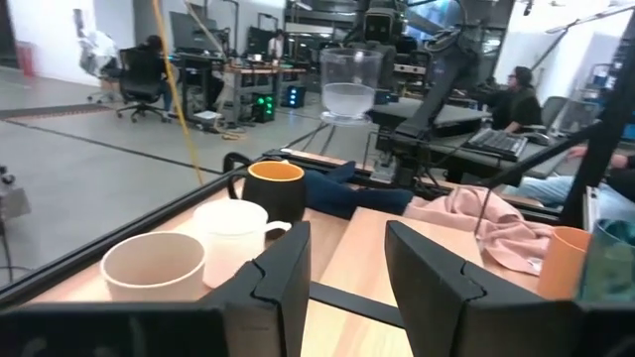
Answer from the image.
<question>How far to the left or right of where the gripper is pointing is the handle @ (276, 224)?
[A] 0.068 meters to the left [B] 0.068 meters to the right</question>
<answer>A</answer>
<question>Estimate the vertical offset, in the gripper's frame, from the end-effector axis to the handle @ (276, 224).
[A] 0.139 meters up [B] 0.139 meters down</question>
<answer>B</answer>
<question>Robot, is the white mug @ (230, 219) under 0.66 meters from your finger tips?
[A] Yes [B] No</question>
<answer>A</answer>
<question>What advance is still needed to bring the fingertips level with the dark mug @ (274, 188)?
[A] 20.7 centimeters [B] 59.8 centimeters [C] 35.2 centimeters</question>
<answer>C</answer>
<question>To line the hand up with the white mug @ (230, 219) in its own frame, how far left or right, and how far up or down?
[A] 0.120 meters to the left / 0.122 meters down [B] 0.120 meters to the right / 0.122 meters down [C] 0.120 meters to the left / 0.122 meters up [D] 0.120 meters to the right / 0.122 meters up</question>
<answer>A</answer>
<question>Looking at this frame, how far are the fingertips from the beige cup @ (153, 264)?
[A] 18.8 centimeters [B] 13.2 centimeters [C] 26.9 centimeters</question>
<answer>C</answer>
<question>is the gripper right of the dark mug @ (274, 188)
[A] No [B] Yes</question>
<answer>B</answer>
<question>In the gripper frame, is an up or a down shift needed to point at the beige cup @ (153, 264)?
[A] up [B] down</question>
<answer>B</answer>
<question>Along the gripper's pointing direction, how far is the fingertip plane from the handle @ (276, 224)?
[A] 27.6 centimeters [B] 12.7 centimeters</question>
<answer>A</answer>
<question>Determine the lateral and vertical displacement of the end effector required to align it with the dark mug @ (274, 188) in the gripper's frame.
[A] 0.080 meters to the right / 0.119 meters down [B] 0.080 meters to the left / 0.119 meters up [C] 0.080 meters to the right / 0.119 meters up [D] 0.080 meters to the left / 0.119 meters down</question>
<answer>D</answer>
